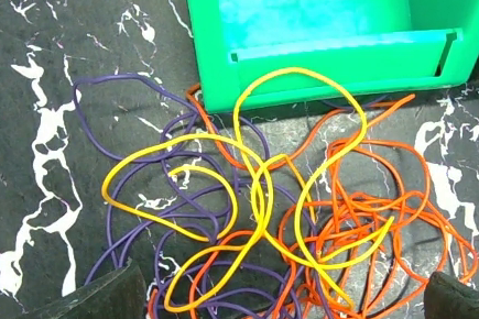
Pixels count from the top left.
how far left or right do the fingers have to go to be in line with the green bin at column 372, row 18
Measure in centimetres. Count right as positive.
+4.5
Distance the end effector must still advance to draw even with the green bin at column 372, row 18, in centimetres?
14.7
